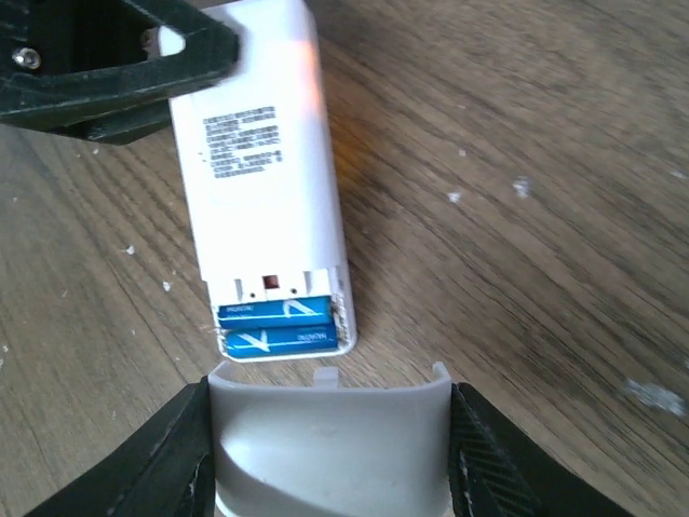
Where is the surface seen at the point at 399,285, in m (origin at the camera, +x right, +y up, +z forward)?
(0.021, -0.010, 0.162)

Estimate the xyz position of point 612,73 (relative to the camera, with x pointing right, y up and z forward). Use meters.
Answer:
(0.093, 0.064, 0.144)

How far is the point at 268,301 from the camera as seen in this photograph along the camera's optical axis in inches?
6.10

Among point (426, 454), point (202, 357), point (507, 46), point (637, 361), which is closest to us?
point (426, 454)

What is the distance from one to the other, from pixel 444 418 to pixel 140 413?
172 millimetres

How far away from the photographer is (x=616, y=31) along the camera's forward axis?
0.146 metres

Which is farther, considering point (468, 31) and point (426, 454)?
point (468, 31)

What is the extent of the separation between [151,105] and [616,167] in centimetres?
16.6

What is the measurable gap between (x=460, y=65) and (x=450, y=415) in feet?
0.446

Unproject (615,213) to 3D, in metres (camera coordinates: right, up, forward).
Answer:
(0.089, 0.015, 0.138)

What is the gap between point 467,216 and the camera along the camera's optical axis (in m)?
0.156

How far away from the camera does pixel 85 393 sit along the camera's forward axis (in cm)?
21.7

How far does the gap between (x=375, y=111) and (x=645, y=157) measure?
98mm

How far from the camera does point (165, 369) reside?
0.655 feet

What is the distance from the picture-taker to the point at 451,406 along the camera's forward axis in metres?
0.091

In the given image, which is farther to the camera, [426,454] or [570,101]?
[570,101]

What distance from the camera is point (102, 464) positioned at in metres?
0.061

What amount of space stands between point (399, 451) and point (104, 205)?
219 millimetres

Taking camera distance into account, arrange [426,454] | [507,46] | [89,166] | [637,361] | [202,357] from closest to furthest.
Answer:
[426,454], [637,361], [507,46], [202,357], [89,166]

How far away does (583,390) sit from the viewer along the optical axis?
5.30 inches

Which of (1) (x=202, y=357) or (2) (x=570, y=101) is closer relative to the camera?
(2) (x=570, y=101)

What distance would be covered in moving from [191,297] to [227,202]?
0.072m

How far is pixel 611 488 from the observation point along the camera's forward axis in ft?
0.421
